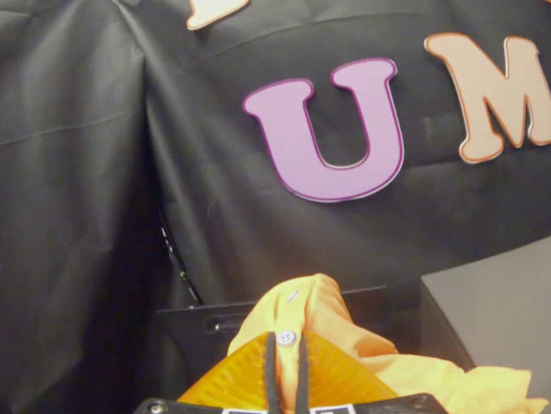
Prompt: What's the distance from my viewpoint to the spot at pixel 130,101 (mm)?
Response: 493 millimeters, roughly.

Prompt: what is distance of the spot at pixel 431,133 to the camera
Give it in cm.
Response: Roughly 46.2 centimeters.

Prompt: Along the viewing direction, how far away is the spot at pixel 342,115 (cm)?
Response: That's 50.9 centimeters.

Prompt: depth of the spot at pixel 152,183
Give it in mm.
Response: Roughly 532 millimeters from the viewpoint.

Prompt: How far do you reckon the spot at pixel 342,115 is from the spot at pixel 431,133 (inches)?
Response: About 6.9 inches apart.

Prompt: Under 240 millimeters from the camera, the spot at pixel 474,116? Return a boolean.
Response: false

